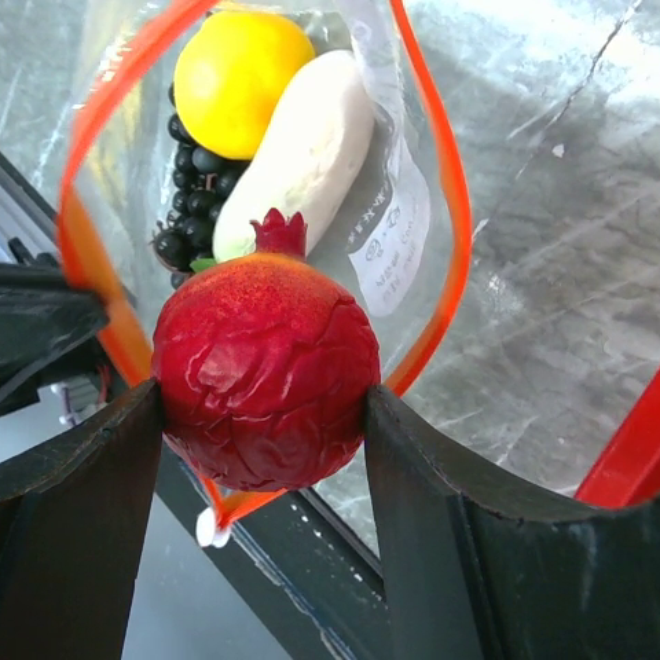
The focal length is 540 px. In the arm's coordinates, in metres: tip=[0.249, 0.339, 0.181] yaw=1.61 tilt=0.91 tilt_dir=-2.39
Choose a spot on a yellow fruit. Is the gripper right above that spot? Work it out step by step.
Yellow fruit: pixel (235, 68)
Spot straight below the gripper: (262, 394)
Offset right in the image ≈ -0.108 m
Offset up in the image ≈ 0.114 m
Image right, in the arm's axes = (cos(yaw), sin(yaw)) = (cos(1.61), sin(1.61)) = (-0.039, 0.999)
Image up, in the arm's axes = (-sin(yaw), cos(yaw)) = (-0.999, -0.039)
Move = offset right × image right + offset up × image up = -0.108 × (-0.039, 0.999) + 0.114 × (-0.999, -0.039) = (-0.110, -0.112) m
Target = tip + move = (0.249, 0.339) + (-0.110, -0.112) = (0.139, 0.227) m
Distance to move = √((-0.110)² + (-0.112)²) = 0.157 m
Lined up (within 0.02 m)? 0.157 ≥ 0.02, so no
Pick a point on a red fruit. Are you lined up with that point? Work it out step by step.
Red fruit: pixel (266, 365)
Spot straight below the gripper: (262, 394)
Offset right in the image ≈ 0.017 m
Offset up in the image ≈ 0.015 m
Image right, in the arm's axes = (cos(yaw), sin(yaw)) = (cos(1.61), sin(1.61)) = (-0.039, 0.999)
Image up, in the arm's axes = (-sin(yaw), cos(yaw)) = (-0.999, -0.039)
Move = offset right × image right + offset up × image up = 0.017 × (-0.039, 0.999) + 0.015 × (-0.999, -0.039) = (-0.016, 0.016) m
Target = tip + move = (0.249, 0.339) + (-0.016, 0.016) = (0.233, 0.355) m
Distance to move = √((-0.016)² + 0.016²) = 0.023 m
Lined up (within 0.02 m)? 0.023 ≥ 0.02, so no
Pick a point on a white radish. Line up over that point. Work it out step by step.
White radish: pixel (312, 151)
Spot straight below the gripper: (262, 394)
Offset right in the image ≈ -0.062 m (measured in the arm's xy plane; from this camera angle, the point appears right of the landing spot)
Offset up in the image ≈ 0.072 m
Image right, in the arm's axes = (cos(yaw), sin(yaw)) = (cos(1.61), sin(1.61)) = (-0.039, 0.999)
Image up, in the arm's axes = (-sin(yaw), cos(yaw)) = (-0.999, -0.039)
Move = offset right × image right + offset up × image up = -0.062 × (-0.039, 0.999) + 0.072 × (-0.999, -0.039) = (-0.070, -0.065) m
Target = tip + move = (0.249, 0.339) + (-0.070, -0.065) = (0.179, 0.274) m
Distance to move = √((-0.070)² + (-0.065)²) = 0.096 m
Lined up before the move (within 0.02 m)? 0.096 ≥ 0.02, so no
